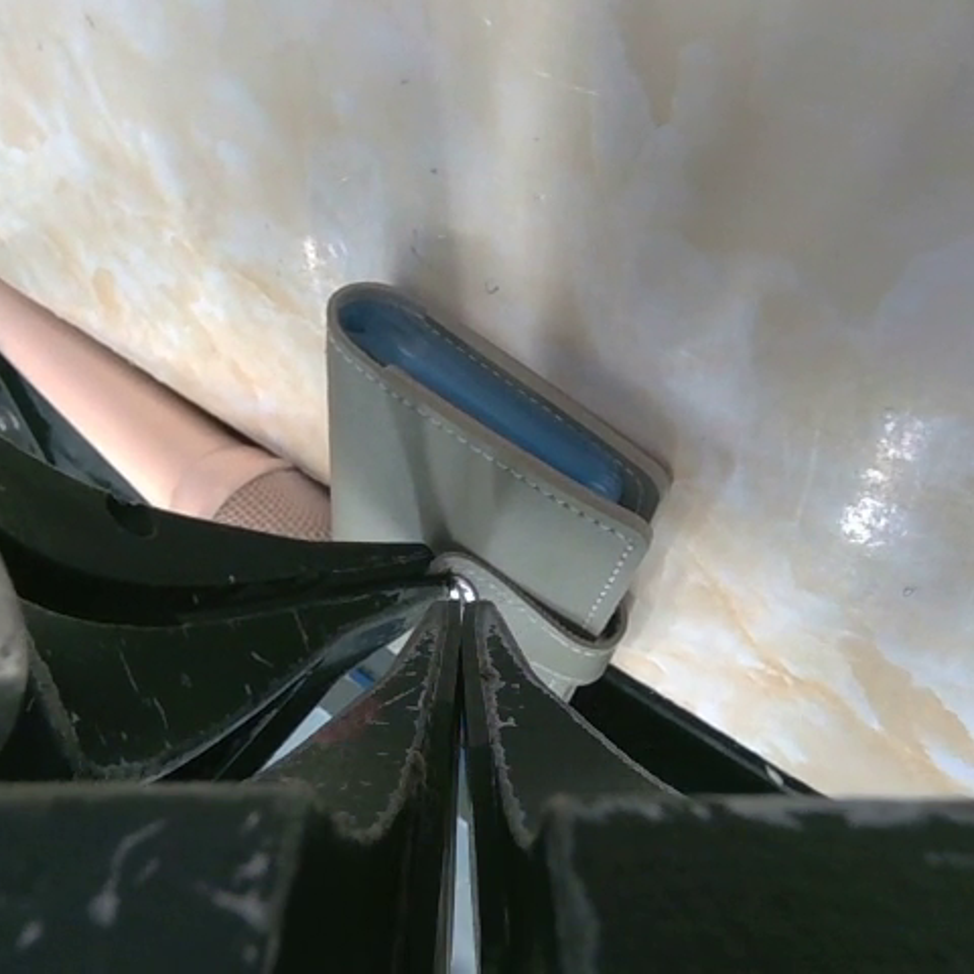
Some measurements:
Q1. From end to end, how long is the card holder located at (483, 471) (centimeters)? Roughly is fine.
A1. 7 centimeters

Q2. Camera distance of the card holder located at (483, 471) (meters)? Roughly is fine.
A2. 0.16 meters

